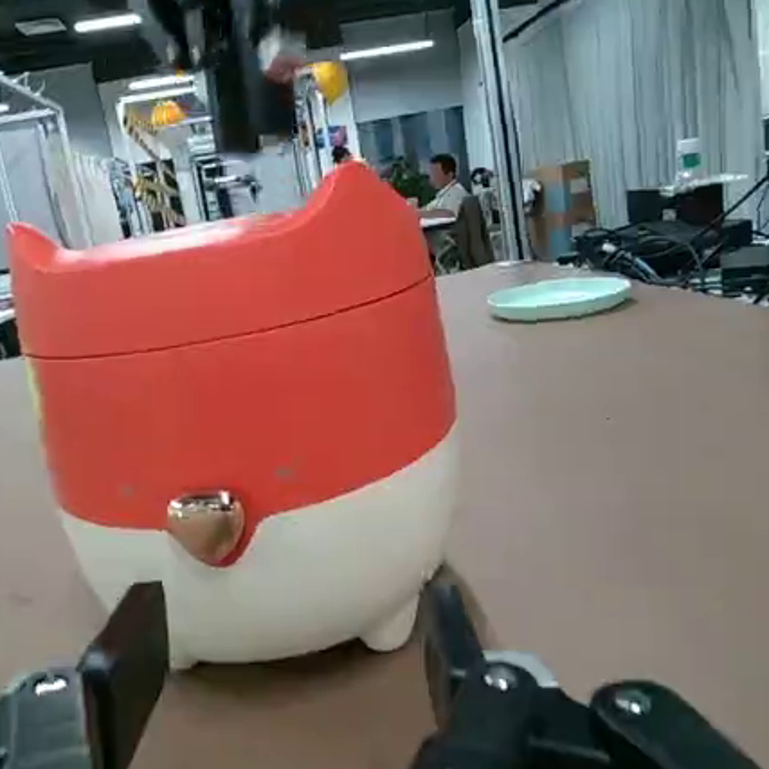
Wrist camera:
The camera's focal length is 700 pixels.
Prompt: Please report the left/right offset of the lid seen at <229, 278> from the gripper. Reply in plain English.
Response: Estimate: 1.0 inches left.

Prompt: How far should the end effector advance along its axis to be level with the lid seen at <229, 278>? Reply in plain English.
Response: 2.6 inches ahead.

Prompt: What vertical offset, in the gripper frame, lies between the lid seen at <229, 278> and the gripper's approach axis? Reply in plain English.
Response: Roughly 2.8 inches up.

